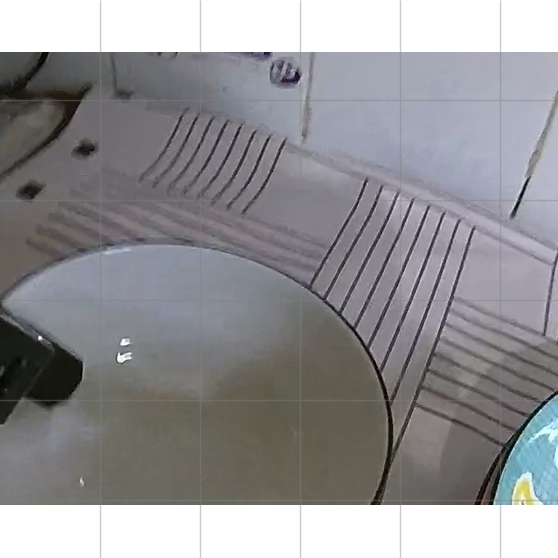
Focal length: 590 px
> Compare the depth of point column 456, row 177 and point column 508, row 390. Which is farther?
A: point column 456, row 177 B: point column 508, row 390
A: point column 456, row 177
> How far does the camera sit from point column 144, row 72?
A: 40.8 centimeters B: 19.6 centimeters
A: 40.8 centimeters
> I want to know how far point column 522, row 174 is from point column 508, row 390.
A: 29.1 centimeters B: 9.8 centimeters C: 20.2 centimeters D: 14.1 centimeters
D: 14.1 centimeters
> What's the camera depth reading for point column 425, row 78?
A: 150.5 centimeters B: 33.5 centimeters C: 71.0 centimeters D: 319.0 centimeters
B: 33.5 centimeters
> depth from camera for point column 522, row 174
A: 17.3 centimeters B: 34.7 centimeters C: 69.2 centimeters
B: 34.7 centimeters
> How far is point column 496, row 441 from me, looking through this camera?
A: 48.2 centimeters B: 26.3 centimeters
B: 26.3 centimeters
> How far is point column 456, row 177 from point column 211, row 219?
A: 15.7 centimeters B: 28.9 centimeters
A: 15.7 centimeters
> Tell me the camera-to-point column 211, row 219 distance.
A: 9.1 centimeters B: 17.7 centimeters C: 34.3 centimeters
C: 34.3 centimeters
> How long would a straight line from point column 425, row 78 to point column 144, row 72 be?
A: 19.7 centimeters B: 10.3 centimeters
A: 19.7 centimeters
